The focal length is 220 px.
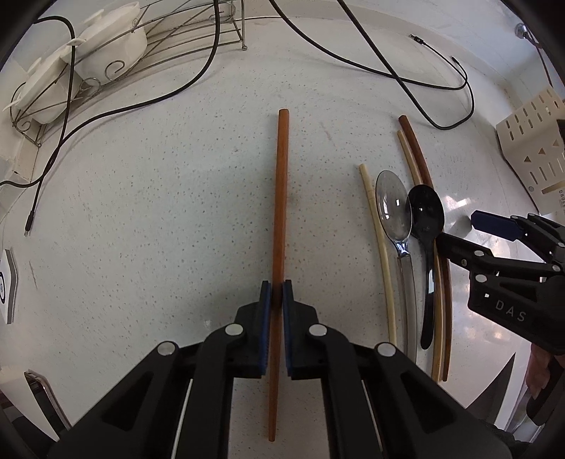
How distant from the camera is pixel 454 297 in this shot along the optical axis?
138 millimetres

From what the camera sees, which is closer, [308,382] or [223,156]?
[308,382]

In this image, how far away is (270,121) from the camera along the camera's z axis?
14.8 centimetres

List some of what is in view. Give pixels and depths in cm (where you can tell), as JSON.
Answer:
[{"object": "black spoon", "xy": [425, 211], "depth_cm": 13.3}, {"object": "orange-brown chopstick", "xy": [281, 198], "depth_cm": 13.7}, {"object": "cream chopstick", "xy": [384, 253], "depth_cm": 13.5}, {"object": "clear spoon", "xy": [393, 208]}]

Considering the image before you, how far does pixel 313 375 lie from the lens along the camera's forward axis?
6.6cm

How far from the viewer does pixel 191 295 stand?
0.412 feet

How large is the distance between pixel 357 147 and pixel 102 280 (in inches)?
8.67

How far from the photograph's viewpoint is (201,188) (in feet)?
0.448

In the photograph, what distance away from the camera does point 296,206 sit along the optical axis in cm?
13.9

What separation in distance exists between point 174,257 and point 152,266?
0.062ft

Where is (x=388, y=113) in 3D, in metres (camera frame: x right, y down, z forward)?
(0.102, -0.117, 0.161)

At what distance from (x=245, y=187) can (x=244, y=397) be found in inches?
5.63

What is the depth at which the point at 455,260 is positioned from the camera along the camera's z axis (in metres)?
0.119

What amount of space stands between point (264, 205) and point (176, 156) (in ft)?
0.254

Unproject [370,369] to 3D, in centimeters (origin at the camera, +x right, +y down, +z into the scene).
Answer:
(3.4, 4.9, 6.4)

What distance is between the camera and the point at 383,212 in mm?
131

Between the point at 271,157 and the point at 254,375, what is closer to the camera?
the point at 254,375

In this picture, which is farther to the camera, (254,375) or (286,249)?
(286,249)
